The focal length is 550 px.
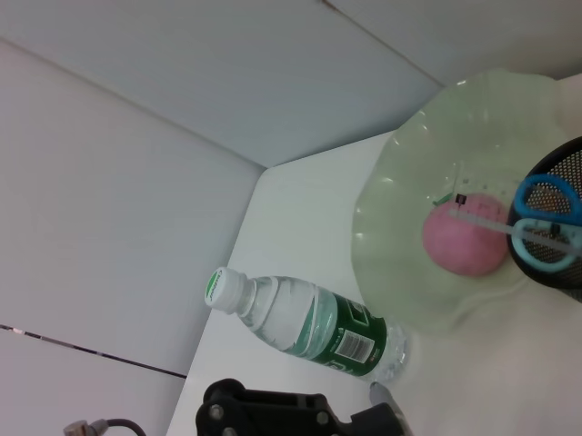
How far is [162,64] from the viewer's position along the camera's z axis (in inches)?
26.37

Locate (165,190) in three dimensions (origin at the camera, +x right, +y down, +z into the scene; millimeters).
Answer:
(-199, -44, 833)

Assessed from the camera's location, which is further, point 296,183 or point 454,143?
point 296,183

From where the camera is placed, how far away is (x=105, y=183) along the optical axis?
31.07 inches

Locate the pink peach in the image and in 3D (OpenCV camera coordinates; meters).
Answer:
(464, 241), at (0.120, 0.016, 0.398)

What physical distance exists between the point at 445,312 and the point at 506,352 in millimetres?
49

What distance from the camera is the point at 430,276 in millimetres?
466

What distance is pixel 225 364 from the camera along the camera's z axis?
0.739m

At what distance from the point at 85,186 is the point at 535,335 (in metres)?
0.619

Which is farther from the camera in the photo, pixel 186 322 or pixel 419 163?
pixel 186 322

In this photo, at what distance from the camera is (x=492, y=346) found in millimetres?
403

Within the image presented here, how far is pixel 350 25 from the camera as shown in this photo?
1.647ft

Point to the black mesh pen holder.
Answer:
(571, 169)

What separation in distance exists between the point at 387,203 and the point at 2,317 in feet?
1.778

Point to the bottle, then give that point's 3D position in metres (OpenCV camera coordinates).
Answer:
[304, 323], at (0.006, 0.080, 0.423)

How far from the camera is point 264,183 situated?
88.1 centimetres

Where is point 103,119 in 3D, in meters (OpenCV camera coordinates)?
(-0.274, -0.142, 0.784)

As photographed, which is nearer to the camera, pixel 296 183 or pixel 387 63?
pixel 387 63

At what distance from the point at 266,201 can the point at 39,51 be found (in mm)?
365

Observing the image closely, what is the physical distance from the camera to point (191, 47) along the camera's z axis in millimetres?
614
